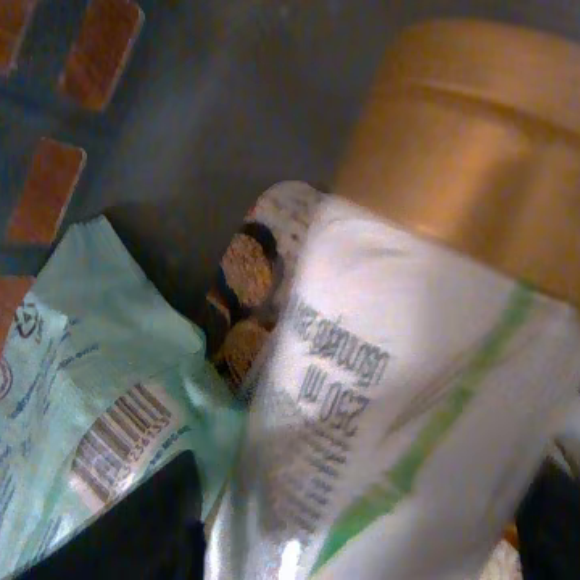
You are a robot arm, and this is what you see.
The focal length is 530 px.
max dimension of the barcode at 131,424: 2.3 centimetres
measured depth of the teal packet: 10.8 centimetres
